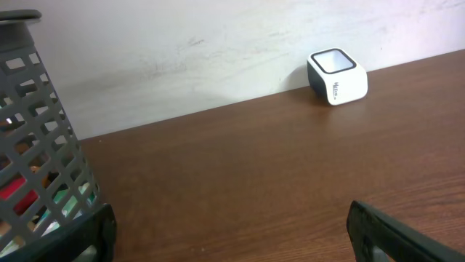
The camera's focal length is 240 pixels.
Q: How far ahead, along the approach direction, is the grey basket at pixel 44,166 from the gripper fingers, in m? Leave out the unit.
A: 0.142
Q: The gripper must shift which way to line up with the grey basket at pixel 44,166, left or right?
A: left
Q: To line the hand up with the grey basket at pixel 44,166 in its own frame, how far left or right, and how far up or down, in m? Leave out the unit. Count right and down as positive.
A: [-0.207, 0.075]
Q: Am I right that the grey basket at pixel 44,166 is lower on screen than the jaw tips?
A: no
